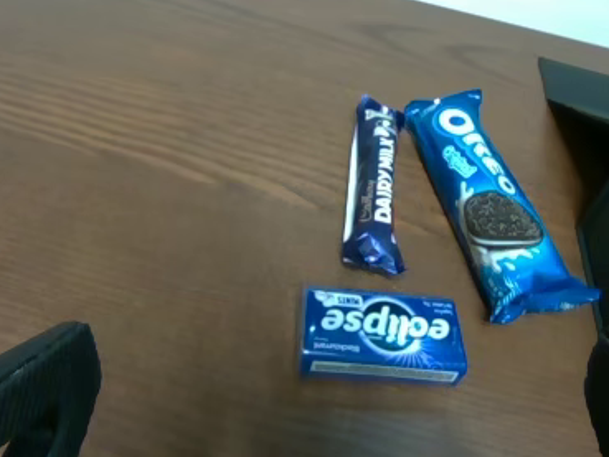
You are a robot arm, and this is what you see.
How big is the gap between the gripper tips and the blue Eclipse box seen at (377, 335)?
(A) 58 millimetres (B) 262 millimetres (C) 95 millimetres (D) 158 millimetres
(D)
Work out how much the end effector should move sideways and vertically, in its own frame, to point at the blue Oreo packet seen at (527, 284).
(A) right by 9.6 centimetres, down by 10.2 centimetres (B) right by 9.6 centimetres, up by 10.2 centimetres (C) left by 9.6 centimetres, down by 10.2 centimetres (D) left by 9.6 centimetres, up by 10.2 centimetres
(A)
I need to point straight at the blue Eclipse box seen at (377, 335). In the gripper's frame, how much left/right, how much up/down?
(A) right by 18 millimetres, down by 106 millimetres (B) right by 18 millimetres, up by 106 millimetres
(A)
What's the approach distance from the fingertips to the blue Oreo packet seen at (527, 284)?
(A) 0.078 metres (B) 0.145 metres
(B)
